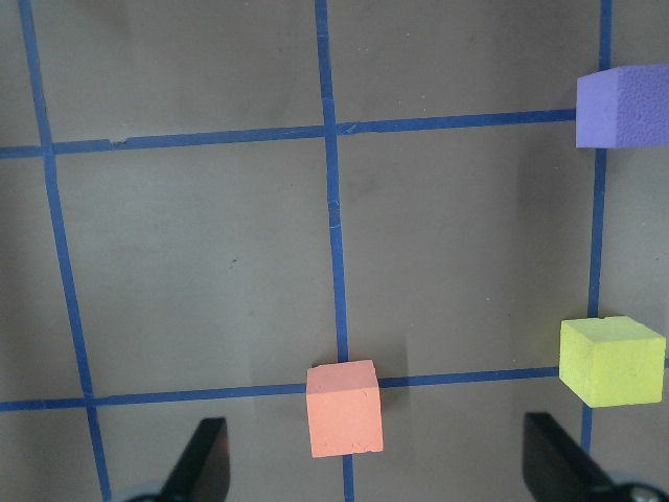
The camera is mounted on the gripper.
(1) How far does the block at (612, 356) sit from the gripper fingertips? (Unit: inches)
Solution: Roughly 12.8in.
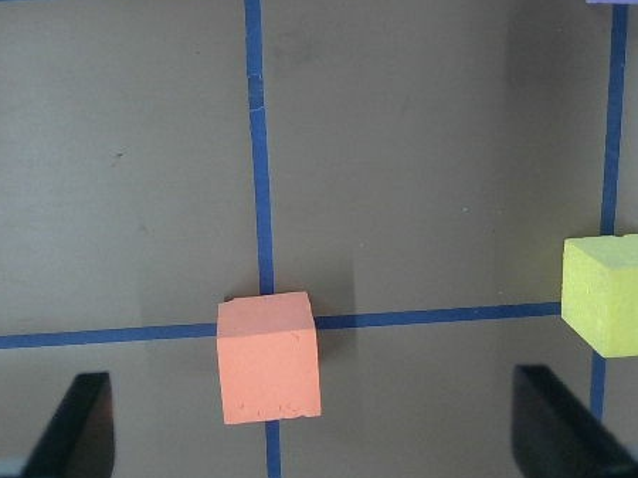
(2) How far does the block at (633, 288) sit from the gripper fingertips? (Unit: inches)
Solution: Roughly 12.7in.
